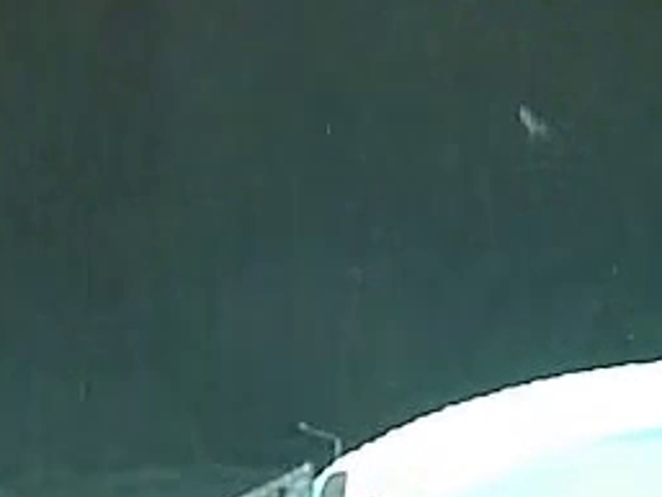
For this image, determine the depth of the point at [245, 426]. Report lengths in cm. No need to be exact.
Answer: 29 cm
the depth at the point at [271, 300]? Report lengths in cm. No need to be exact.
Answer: 29 cm
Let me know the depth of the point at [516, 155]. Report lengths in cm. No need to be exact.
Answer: 28 cm
